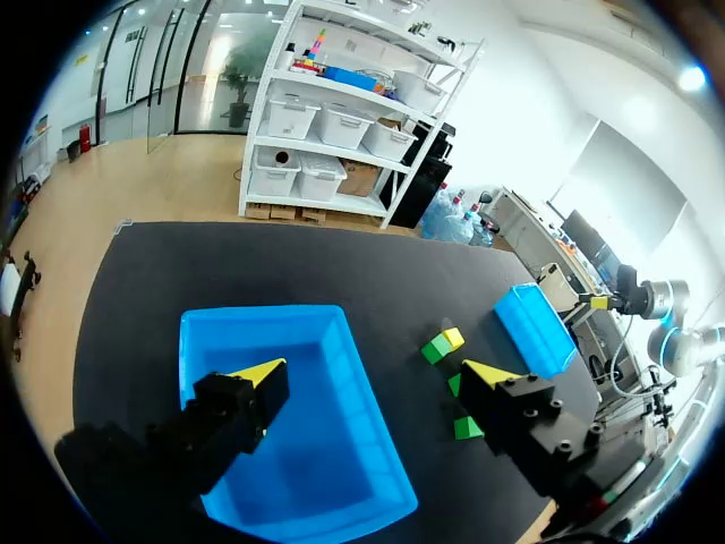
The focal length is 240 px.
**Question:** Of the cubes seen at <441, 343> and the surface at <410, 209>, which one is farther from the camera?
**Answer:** The surface at <410, 209>

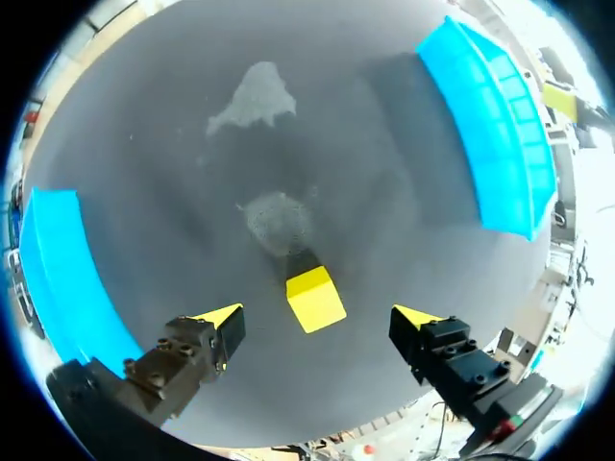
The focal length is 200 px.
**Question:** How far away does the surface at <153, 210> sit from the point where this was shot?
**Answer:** Approximately 119 millimetres

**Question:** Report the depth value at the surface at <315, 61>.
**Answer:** Approximately 123 millimetres

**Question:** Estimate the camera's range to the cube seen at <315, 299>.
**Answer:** Approximately 118 millimetres

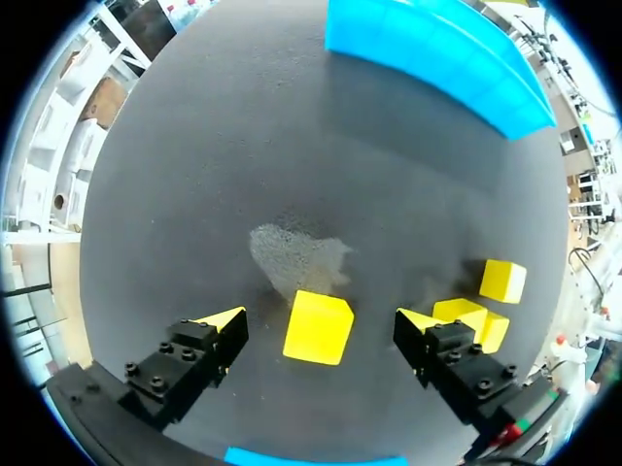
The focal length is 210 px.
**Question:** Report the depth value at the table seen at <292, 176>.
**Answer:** Approximately 121 millimetres

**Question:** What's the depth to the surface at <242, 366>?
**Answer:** Approximately 118 millimetres

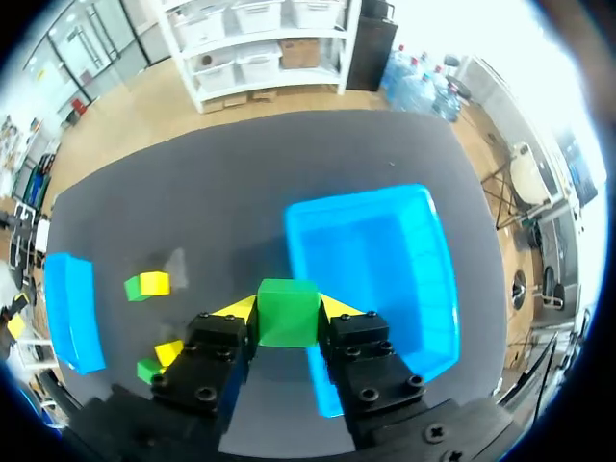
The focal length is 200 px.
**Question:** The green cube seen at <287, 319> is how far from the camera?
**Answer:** Approximately 99 millimetres

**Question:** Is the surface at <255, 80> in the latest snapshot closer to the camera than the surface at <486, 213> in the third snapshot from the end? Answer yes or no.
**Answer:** No

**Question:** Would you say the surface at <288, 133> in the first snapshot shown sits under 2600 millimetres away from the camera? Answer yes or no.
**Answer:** Yes

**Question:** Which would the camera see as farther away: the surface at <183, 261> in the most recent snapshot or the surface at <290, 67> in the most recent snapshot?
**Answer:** The surface at <290, 67> in the most recent snapshot

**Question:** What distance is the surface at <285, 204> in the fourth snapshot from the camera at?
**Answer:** Approximately 273 millimetres

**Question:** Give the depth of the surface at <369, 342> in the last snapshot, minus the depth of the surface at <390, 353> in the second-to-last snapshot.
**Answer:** -55 millimetres

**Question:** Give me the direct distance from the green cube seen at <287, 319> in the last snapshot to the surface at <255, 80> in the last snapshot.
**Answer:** Approximately 1473 millimetres

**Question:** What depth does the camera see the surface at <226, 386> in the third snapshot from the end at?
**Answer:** Approximately 152 millimetres

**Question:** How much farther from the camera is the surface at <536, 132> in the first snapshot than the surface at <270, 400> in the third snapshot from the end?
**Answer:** 1818 millimetres

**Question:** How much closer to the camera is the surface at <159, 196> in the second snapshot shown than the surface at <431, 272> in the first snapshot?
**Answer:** 377 millimetres

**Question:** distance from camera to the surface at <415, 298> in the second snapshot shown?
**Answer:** Approximately 172 millimetres

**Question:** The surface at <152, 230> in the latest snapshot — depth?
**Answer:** Approximately 266 millimetres

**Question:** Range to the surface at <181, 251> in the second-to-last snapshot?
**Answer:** Approximately 115 millimetres

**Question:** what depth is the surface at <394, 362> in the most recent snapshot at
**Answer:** Approximately 56 millimetres

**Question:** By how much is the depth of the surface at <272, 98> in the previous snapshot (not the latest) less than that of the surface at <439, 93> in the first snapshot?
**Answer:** 1003 millimetres

